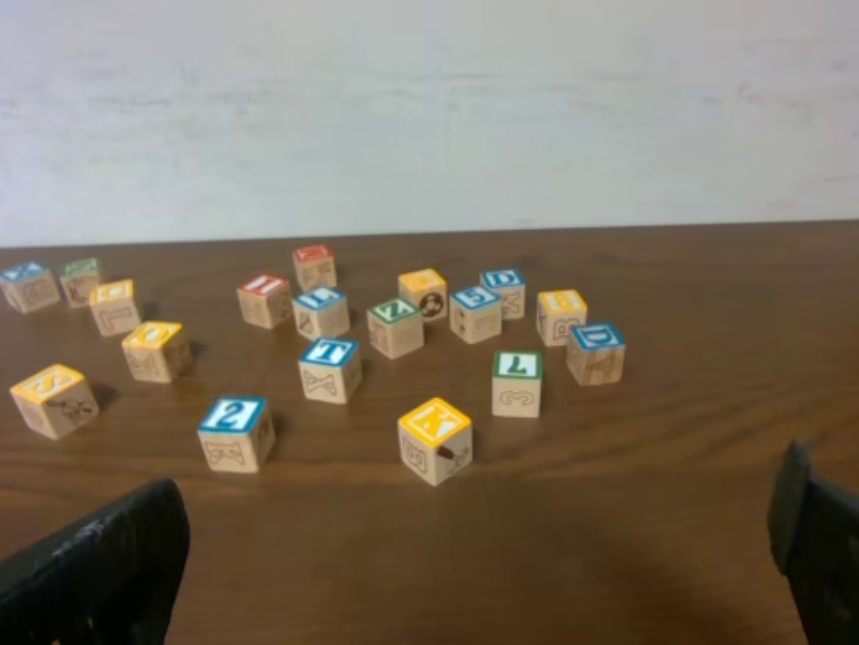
If you kept only the pixel columns with index above width / 2, would the plain yellow-faced cube near [56, 402] still be visible?
No.
To grab the plain-sided cube near [433, 427] from the side while staying clear of the plain yellow-faced cube near [56, 402], approach from its left or right side, camera's view?
Right.
